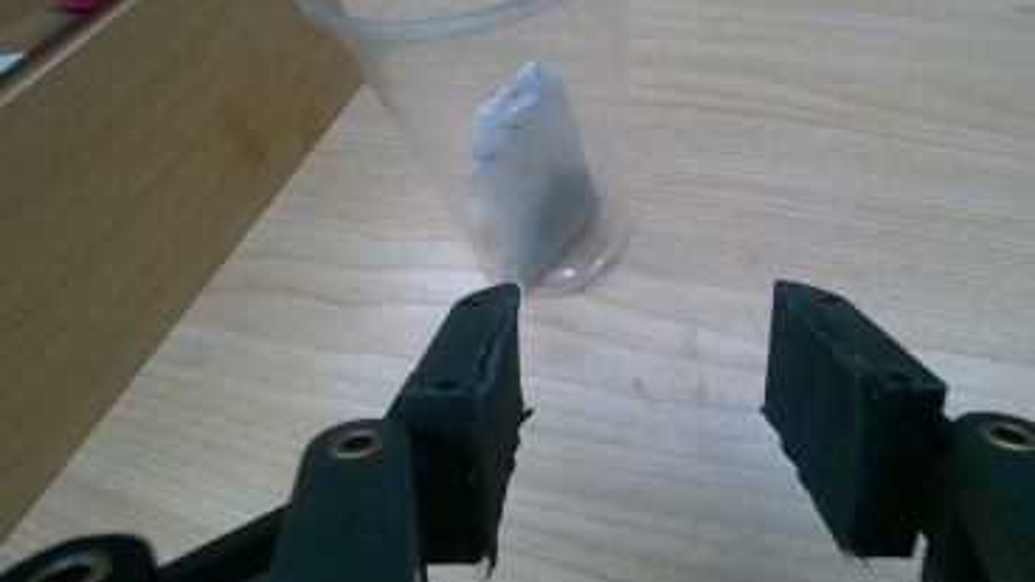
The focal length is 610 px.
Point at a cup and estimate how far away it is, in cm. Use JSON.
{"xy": [482, 32], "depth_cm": 10.3}
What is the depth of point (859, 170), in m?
0.198
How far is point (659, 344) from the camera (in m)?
0.170
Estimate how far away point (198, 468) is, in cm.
16.5
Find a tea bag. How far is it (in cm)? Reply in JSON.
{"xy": [532, 181], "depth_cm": 14.2}
